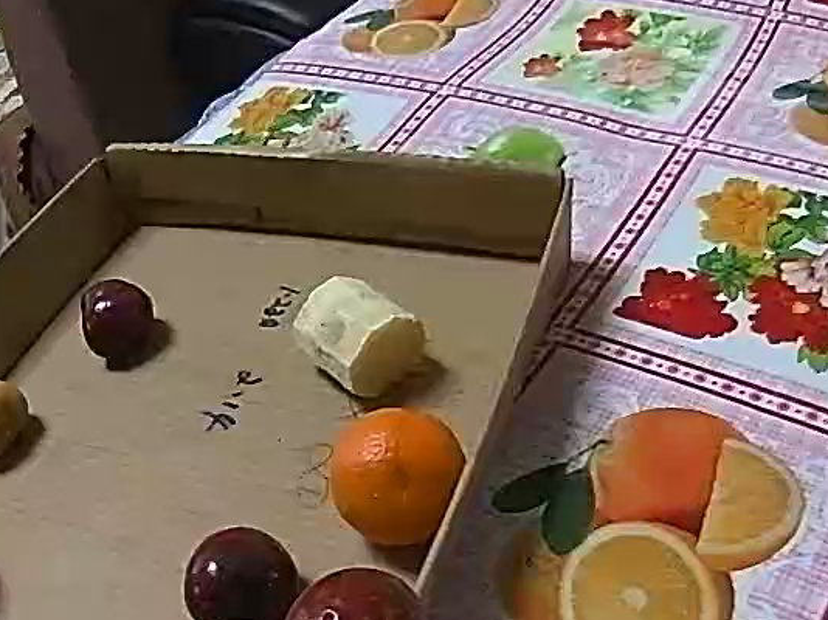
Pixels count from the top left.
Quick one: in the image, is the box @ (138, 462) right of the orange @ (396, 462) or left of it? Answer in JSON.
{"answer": "left"}
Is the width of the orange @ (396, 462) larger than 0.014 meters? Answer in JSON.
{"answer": true}
